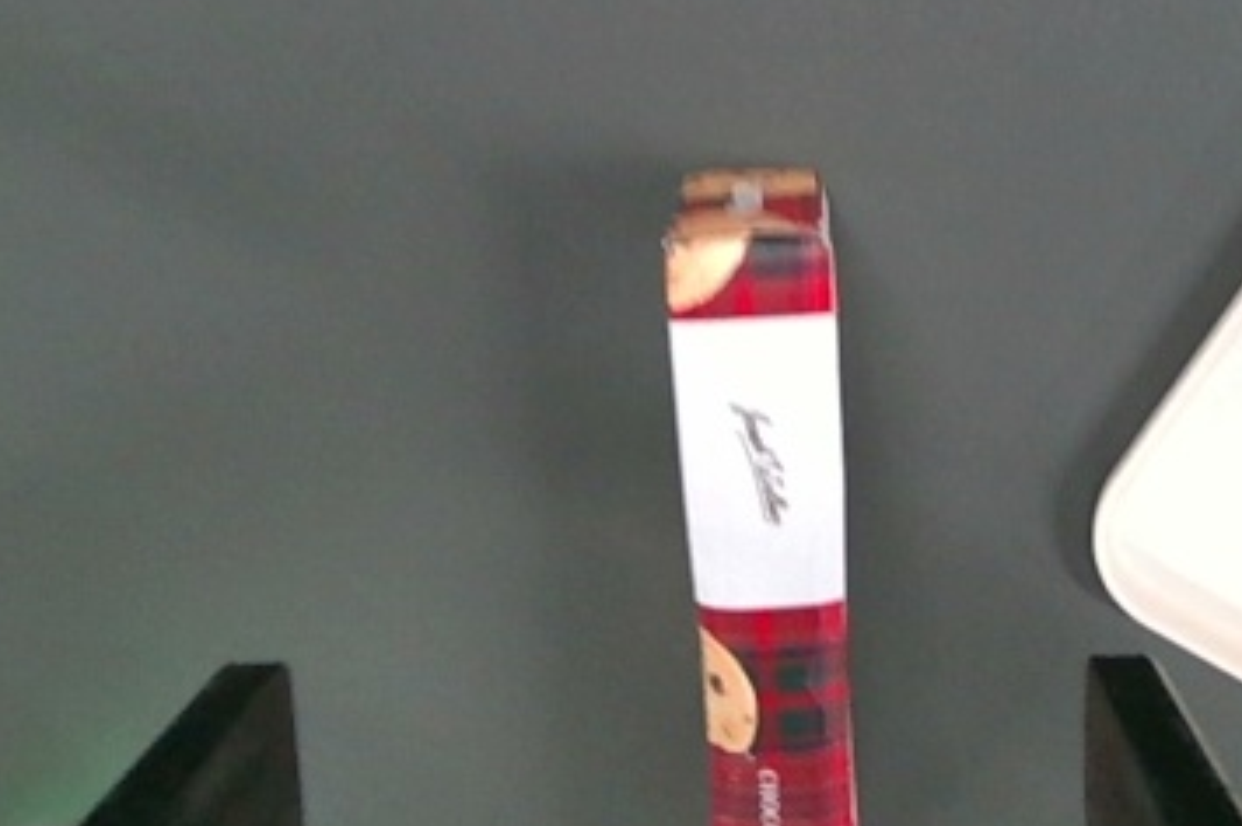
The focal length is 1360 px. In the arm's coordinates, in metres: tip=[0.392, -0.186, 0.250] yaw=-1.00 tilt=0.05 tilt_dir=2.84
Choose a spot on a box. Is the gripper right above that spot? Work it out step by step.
Box: pixel (750, 236)
Going straight down, the gripper lands at: (751, 316)
Error right in the picture ≈ 0.000 m
Error up in the picture ≈ 0.018 m
Picture right, in the arm's axes = (cos(yaw), sin(yaw)) = (cos(-1.00), sin(-1.00)) = (0.540, -0.841)
Picture up, in the arm's axes = (-sin(yaw), cos(yaw)) = (0.841, 0.540)
Move = error right * picture right + error up * picture up = 0.000 * (0.540, -0.841) + 0.018 * (0.841, 0.540) = (0.015, 0.010) m
Target = tip + move = (0.392, -0.186) + (0.015, 0.010) = (0.407, -0.176) m
Distance to move = sqrt(0.015^2 + 0.010^2) = 0.018 m
Lined up (within 0.02 m)? 0.018 < 0.02, so yes
